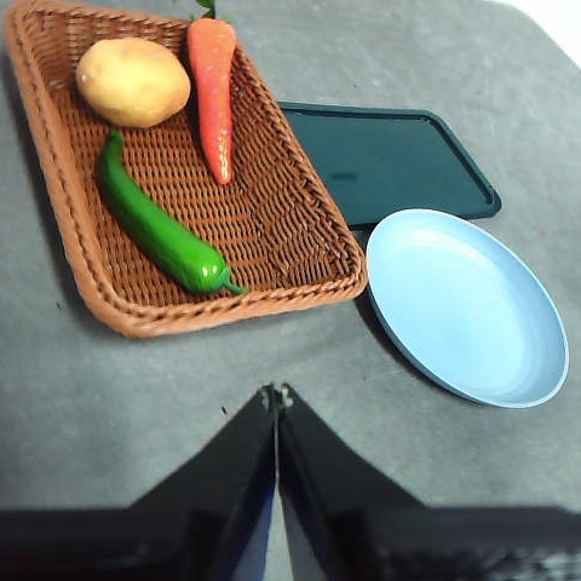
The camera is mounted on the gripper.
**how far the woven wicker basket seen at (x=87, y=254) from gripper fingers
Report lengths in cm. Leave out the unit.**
21

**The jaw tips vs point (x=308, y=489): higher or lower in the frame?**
higher

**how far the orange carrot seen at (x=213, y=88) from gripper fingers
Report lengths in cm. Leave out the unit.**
38

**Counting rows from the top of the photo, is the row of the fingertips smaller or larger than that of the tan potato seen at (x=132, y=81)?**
larger

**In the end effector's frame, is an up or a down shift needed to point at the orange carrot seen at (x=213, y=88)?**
up

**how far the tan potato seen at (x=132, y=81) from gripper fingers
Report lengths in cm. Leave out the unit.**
35

